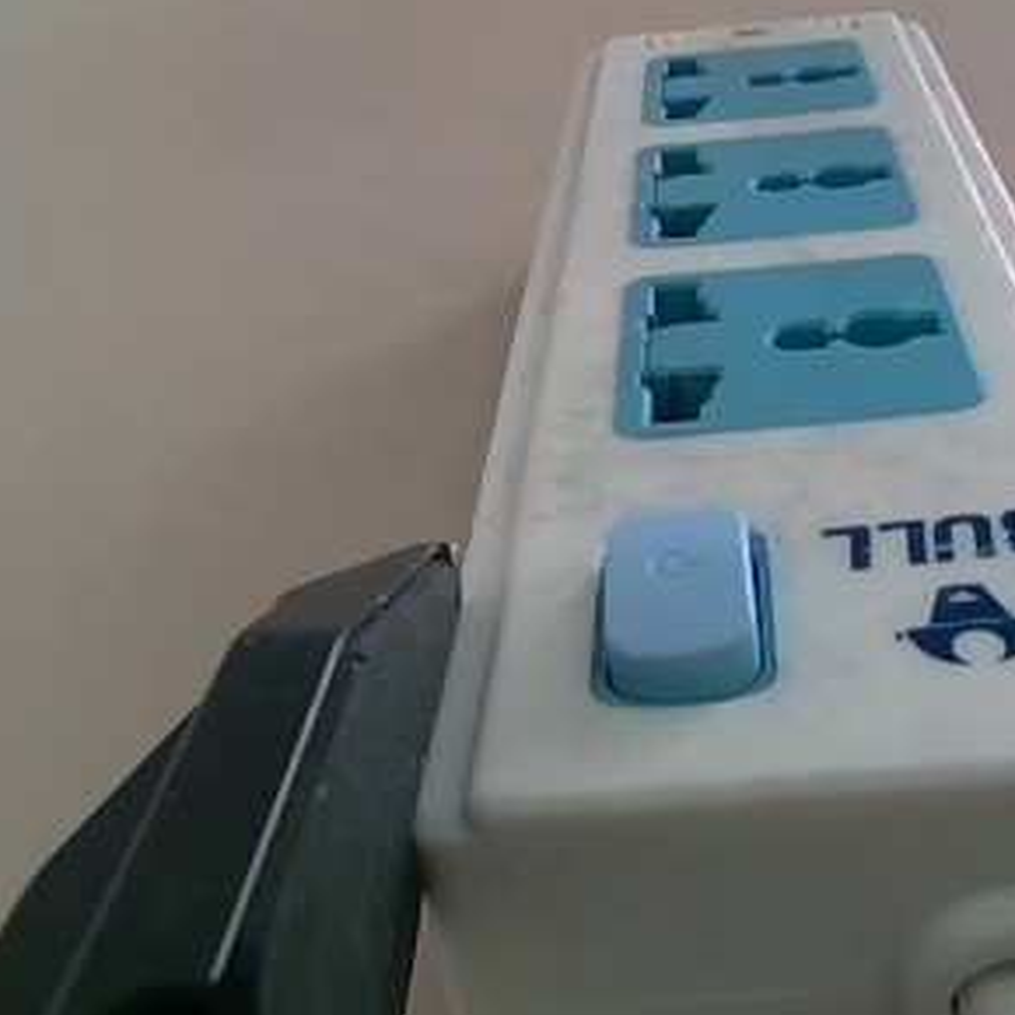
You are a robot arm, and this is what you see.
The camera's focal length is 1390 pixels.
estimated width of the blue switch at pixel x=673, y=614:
1.2 centimetres
